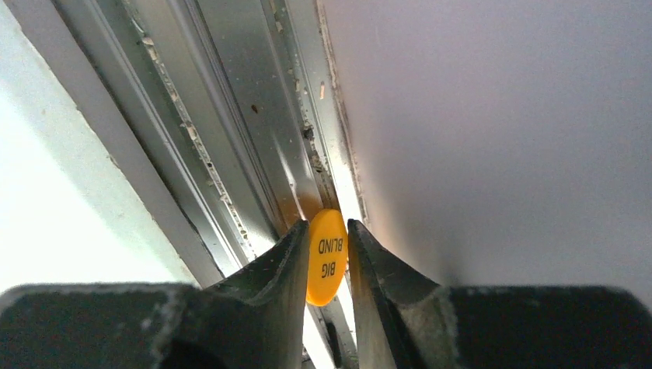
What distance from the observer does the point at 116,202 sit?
0.094m

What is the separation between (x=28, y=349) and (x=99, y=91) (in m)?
0.079

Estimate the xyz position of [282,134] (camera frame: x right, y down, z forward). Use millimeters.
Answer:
(-19, -22, 147)

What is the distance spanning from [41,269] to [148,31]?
7.7cm

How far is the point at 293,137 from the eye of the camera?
14.9 centimetres

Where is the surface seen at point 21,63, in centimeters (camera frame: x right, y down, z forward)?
(-6.6, -2.6, 7.3)

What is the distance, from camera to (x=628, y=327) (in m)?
0.031

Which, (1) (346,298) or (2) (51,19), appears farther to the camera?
(1) (346,298)

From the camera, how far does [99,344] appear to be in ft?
0.101

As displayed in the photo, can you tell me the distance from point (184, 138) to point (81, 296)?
3.46 inches

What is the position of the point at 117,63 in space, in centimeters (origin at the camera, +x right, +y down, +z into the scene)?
(-5.8, -3.4, 9.3)

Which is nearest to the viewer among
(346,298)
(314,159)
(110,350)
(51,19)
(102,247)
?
(110,350)

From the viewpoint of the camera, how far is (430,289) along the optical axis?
73mm

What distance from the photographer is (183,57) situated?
0.097 metres

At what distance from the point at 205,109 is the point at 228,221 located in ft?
0.158

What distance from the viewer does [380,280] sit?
0.079 metres

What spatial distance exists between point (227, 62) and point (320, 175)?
0.219ft

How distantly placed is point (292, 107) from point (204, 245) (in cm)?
6.7

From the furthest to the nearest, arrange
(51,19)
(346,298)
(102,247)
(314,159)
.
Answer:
(346,298)
(314,159)
(102,247)
(51,19)

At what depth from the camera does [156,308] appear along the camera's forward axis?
1.29 inches

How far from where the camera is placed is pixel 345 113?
14.8 cm

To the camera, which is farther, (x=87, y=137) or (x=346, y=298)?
(x=346, y=298)

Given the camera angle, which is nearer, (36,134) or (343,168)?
(36,134)
